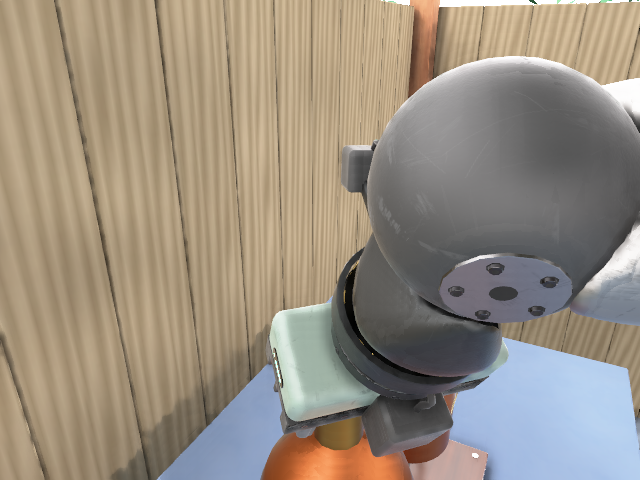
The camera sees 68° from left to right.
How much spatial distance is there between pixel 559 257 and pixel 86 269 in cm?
57.7

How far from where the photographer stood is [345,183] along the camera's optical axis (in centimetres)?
25.2

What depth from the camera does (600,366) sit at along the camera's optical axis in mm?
816

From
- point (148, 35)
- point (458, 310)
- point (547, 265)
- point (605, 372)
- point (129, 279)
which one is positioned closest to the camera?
point (547, 265)

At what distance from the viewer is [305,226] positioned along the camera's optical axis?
1087 mm

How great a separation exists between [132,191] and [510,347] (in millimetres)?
692

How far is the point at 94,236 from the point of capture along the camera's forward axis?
57.8 centimetres

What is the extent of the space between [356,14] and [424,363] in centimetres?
113.1

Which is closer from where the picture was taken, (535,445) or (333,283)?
(535,445)

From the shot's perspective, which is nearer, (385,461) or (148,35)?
(385,461)

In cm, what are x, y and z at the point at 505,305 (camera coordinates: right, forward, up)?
(5.0, 12.7, -1.8)

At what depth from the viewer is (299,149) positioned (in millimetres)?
997

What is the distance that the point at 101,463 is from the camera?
0.655m

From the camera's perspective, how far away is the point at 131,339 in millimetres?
664

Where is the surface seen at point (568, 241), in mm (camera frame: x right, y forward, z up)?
(57, 109, 0)

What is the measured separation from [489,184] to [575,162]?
0.019 metres

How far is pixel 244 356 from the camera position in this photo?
94.7 centimetres

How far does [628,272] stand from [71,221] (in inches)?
22.23

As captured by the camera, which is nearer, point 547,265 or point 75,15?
point 547,265

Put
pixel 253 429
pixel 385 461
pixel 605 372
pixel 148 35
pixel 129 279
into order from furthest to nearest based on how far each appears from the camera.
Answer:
pixel 605 372 → pixel 253 429 → pixel 129 279 → pixel 148 35 → pixel 385 461

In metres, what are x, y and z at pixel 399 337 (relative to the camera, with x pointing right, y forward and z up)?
(0.026, 0.156, -0.032)

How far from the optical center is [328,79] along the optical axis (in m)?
1.059

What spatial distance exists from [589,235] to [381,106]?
1.347 m
